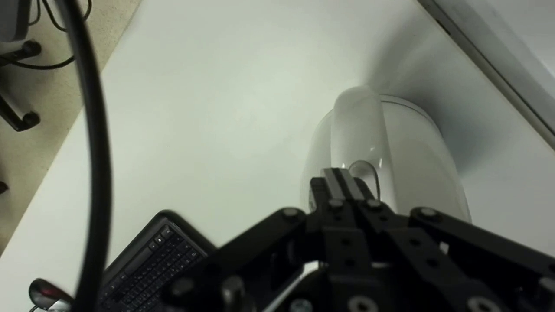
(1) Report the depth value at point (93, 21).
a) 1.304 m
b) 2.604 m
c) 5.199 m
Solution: a
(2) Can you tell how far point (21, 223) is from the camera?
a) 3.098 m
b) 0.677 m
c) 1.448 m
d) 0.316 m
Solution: b
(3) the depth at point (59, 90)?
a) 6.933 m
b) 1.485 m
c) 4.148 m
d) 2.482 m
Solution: b
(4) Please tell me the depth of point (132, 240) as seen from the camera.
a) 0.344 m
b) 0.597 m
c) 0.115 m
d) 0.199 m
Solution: b
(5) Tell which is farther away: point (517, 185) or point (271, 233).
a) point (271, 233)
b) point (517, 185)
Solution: b
